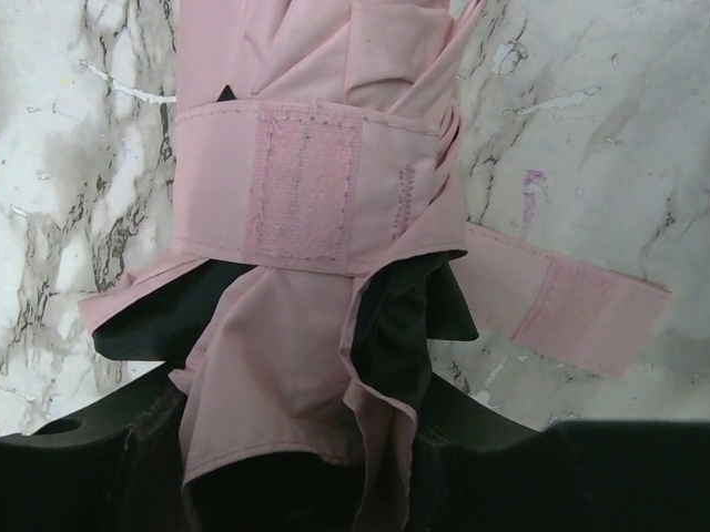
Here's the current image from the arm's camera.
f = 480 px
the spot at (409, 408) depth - 8.2 cm
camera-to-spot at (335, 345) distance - 8.8 cm
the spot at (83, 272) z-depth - 16.0 cm
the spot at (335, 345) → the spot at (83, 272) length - 11.7 cm
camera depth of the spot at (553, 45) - 12.7 cm
